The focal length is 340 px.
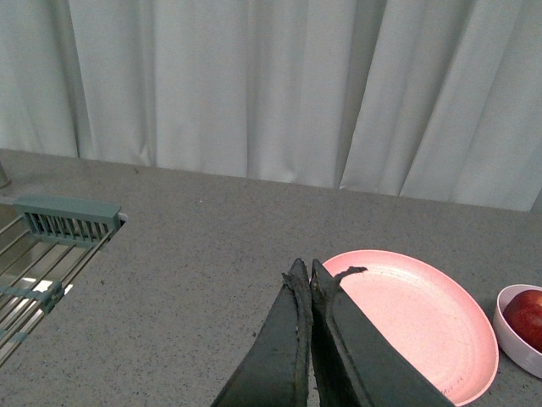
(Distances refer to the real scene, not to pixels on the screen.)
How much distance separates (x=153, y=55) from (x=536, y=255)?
77.0 cm

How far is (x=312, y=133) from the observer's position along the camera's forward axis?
657 mm

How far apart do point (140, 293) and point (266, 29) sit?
0.474 metres

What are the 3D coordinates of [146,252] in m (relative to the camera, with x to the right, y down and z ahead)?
(-0.192, 0.068, 0.525)

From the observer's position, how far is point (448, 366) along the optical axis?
38.0 cm

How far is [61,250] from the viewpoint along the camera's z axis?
0.612m

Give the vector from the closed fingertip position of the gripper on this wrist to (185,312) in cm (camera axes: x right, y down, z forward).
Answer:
(-11.8, 11.4, 32.8)

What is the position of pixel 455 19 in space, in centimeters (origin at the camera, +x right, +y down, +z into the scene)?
(29.6, -30.3, 53.6)

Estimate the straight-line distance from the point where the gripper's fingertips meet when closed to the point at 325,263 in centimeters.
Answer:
38.4

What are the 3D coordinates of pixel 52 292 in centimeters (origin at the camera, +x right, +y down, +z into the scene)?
(-30.9, 12.0, 47.6)

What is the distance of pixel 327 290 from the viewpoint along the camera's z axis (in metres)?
0.083

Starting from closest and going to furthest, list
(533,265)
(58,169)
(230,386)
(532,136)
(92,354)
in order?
1. (230,386)
2. (92,354)
3. (533,265)
4. (532,136)
5. (58,169)

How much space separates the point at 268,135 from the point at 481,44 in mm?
389

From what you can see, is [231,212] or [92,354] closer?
[92,354]

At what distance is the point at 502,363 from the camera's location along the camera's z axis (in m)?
0.395

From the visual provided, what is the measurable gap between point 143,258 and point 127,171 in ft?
0.972

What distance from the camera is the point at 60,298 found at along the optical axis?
1.592 ft

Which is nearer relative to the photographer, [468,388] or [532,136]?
[468,388]

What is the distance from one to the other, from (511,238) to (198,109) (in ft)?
2.079

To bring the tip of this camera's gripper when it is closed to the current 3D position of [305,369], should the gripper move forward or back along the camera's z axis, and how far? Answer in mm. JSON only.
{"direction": "back", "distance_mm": 39}

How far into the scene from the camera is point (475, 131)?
2.036ft

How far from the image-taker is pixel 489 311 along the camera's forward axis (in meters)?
0.458

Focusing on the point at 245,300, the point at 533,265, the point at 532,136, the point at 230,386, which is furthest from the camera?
the point at 532,136

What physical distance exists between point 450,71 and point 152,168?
2.008ft

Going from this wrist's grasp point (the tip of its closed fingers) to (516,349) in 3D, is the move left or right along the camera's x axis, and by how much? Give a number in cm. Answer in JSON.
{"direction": "right", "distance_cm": 27.1}

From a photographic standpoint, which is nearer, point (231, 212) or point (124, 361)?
point (124, 361)

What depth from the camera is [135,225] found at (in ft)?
1.905
